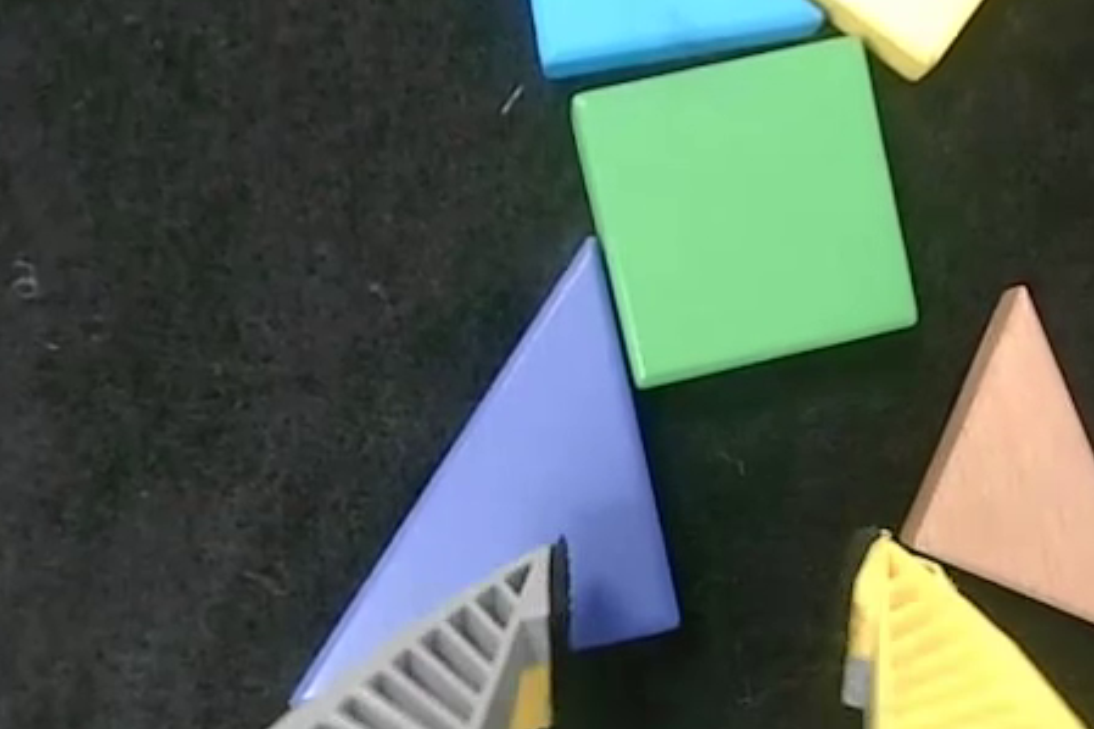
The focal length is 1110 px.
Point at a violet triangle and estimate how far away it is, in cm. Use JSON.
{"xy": [537, 501], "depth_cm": 13.1}
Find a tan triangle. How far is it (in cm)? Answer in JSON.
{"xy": [1026, 488], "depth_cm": 13.5}
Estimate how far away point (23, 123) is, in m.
0.14
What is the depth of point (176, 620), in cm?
13.9
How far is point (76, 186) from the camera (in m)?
0.14
